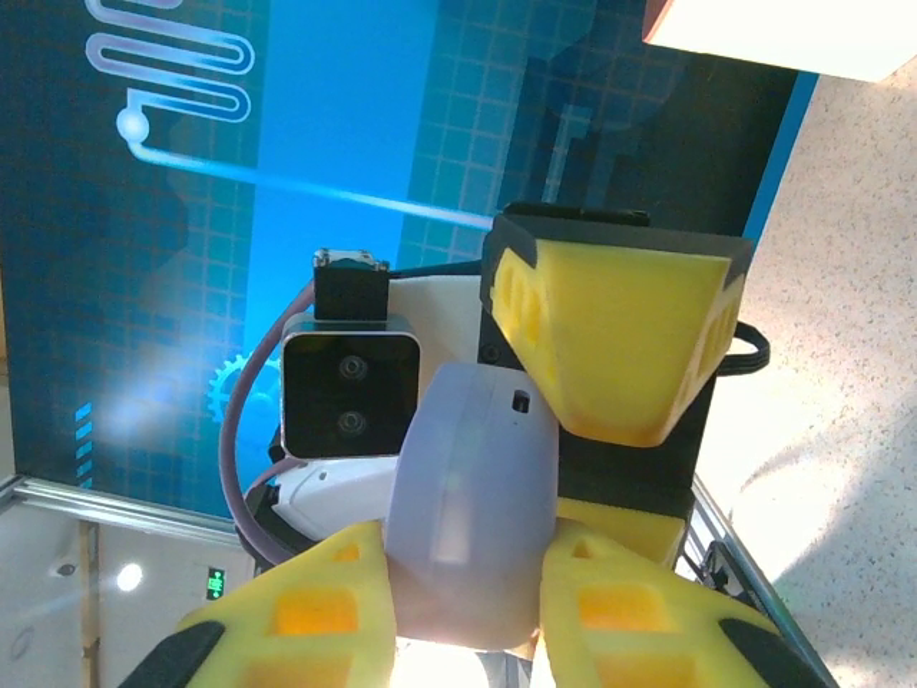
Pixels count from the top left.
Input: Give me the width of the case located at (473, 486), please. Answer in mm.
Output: 25 mm
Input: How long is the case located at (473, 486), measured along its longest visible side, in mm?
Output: 45 mm
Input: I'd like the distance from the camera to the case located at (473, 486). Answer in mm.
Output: 81 mm
